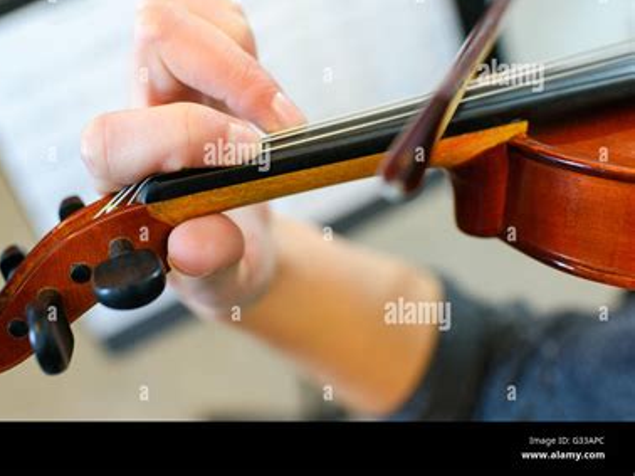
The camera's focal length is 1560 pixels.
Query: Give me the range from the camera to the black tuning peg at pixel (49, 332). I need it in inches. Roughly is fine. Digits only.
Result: 20
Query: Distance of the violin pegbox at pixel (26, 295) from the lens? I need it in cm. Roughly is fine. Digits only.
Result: 55
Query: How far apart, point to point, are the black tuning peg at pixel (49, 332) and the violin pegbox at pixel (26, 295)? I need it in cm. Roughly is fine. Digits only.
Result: 4
